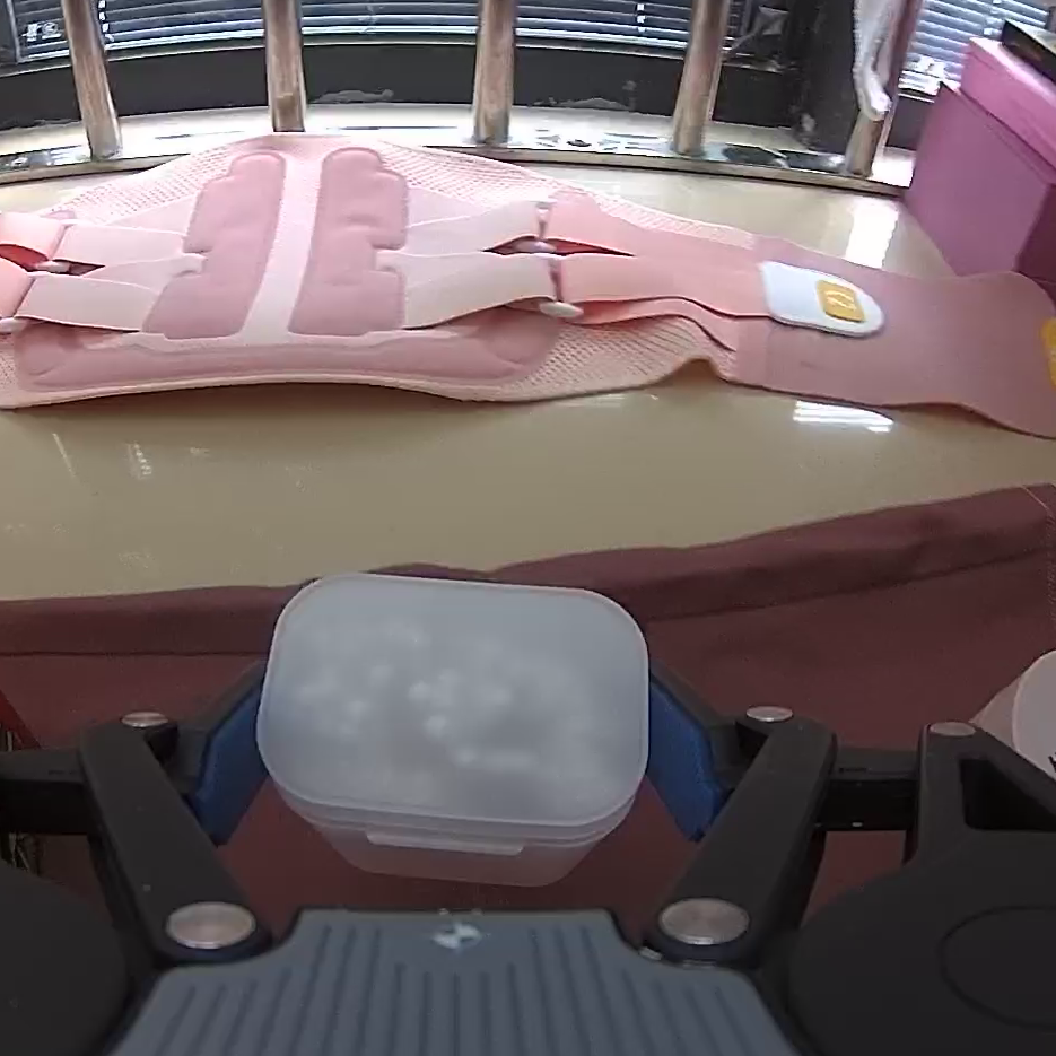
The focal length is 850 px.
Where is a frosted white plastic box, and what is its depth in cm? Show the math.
Pixel: (444, 727)
Endpoints: (259, 715), (647, 745)
Span in pixels = √((647 − 259)² + (745 − 715)²) = 389 px
Physical span ≈ 6.1 cm
Distance from the camera = focal length × physical span ÷ span in pixels = 850 × 6.1 ÷ 389 = 13.3 cm
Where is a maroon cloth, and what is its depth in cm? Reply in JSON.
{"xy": [883, 626], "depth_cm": 28.2}
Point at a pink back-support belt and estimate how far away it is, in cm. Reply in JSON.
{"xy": [275, 253], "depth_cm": 43.3}
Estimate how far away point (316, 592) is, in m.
0.140
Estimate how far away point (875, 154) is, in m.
0.514
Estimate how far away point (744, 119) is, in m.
0.584
